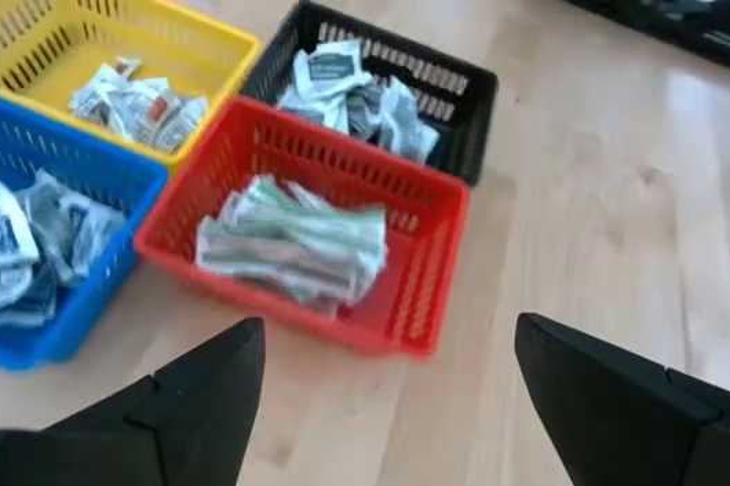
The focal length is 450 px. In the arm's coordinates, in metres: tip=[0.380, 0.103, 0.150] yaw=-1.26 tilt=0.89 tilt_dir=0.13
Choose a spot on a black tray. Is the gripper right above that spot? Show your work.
Black tray: pixel (455, 95)
Spot straight below the gripper: (307, 425)
Gap right in the image ≈ 0.097 m
Gap up in the image ≈ 0.233 m
Image right, in the arm's axes = (cos(yaw), sin(yaw)) = (cos(-1.26), sin(-1.26)) = (0.306, -0.952)
Image up, in the arm's axes = (-sin(yaw), cos(yaw)) = (0.952, 0.306)
Move = gap right * image right + gap up * image up = 0.097 * (0.306, -0.952) + 0.233 * (0.952, 0.306) = (0.251, -0.021) m
New position = tip + move = (0.380, 0.103) + (0.251, -0.021) = (0.631, 0.082) m
Distance to move = sqrt(0.251^2 + (-0.021)^2) = 0.252 m
Lined up (within 0.02 m)? 0.252 >= 0.02, so no
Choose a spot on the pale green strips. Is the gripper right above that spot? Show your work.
Pale green strips: pixel (295, 248)
Spot straight below the gripper: (307, 425)
Gap right in the image ≈ -0.016 m
Gap up in the image ≈ 0.085 m
Image right, in the arm's axes = (cos(yaw), sin(yaw)) = (cos(-1.26), sin(-1.26)) = (0.306, -0.952)
Image up, in the arm's axes = (-sin(yaw), cos(yaw)) = (0.952, 0.306)
Move = gap right * image right + gap up * image up = -0.016 * (0.306, -0.952) + 0.085 * (0.952, 0.306) = (0.076, 0.041) m
New position = tip + move = (0.380, 0.103) + (0.076, 0.041) = (0.456, 0.144) m
Distance to move = sqrt(0.076^2 + 0.041^2) = 0.086 m
Lined up (within 0.02 m)? 0.086 >= 0.02, so no
